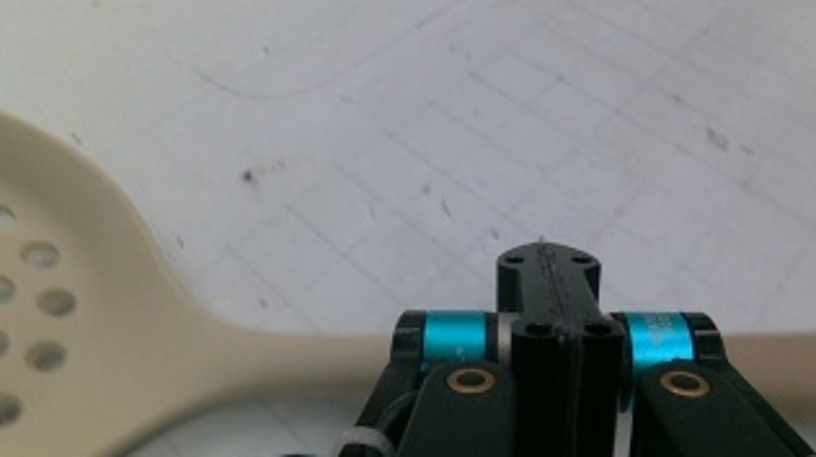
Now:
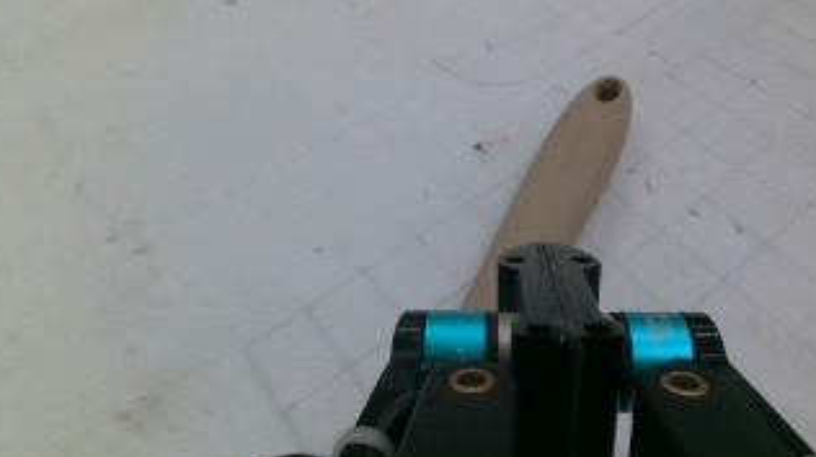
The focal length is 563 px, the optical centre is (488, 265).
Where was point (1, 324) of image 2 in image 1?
out of view
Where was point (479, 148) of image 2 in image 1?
[248, 177]
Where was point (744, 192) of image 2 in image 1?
[550, 204]
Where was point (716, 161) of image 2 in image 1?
[520, 171]
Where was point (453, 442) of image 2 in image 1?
on the gripper
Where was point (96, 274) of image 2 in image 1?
out of view
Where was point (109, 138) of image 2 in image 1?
out of view
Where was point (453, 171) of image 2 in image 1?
[215, 209]
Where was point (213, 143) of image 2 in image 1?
out of view
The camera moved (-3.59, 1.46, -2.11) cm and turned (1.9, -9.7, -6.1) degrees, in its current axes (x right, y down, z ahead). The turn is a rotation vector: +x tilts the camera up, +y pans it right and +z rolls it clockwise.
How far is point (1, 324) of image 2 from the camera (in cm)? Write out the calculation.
Same point in image 1: out of view, so can't triangulate
Depth by eye ≈ 16.4 cm
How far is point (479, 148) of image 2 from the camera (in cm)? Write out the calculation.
Same point in image 1: (248, 177)
Lens distortion: small
Without the rotation = (248, 177) rotated by (-1.9, 9.7, 6.1) degrees = (364, 182)
Disparity in x = 364 - 479 = -115 px
Pixels from centre = 364 - 488 = -124 px
Depth = (focal length × move right - pixels from centre × move ahead) / disparity = (563 × (-3.59) - (-124) × (-2.11)) / (-115) = (-2021.17 - 261.64) / (-115) = -2282.81 / (-115) = 19.9 cm
